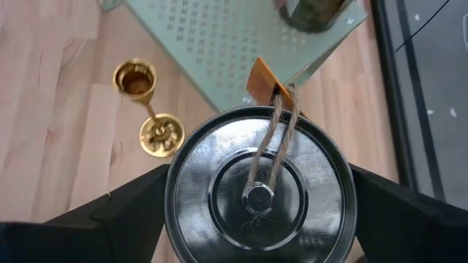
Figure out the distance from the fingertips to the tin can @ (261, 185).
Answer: 0.016 meters
